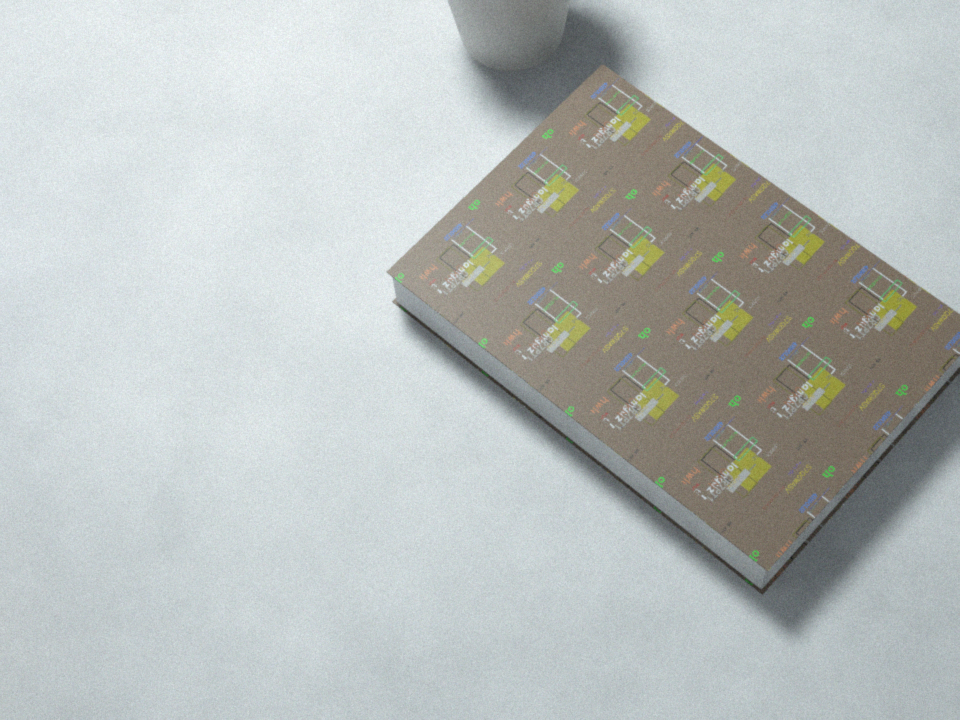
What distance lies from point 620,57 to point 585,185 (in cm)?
10.9

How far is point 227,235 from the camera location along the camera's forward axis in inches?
41.59

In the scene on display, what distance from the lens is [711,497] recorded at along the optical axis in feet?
3.08

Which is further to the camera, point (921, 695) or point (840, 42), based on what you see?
point (840, 42)

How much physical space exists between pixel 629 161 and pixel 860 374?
0.17 m

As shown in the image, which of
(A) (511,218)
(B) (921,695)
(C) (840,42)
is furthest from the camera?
(C) (840,42)

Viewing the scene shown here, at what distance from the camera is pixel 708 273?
0.99 meters

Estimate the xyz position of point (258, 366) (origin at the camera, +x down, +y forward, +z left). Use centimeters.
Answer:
(0.3, 102.0, 11.3)

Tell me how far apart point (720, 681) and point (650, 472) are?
103 mm

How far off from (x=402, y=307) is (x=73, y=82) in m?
0.24

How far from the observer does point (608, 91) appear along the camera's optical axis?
104.7 cm

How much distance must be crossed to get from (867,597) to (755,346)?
0.432 feet

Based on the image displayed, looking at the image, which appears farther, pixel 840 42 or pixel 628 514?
pixel 840 42

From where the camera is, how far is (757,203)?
3.317 ft

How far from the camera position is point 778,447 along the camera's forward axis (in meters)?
0.95

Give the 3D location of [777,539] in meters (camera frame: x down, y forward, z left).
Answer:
(0.083, 0.928, -0.138)

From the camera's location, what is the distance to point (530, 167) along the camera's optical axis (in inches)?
40.48

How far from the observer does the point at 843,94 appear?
1076mm

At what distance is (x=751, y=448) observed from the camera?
37.38 inches

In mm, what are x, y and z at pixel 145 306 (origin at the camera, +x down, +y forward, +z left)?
(-28, 1039, 174)

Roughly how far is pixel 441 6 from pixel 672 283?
0.23 metres

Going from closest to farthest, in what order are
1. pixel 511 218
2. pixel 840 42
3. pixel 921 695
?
pixel 921 695 → pixel 511 218 → pixel 840 42
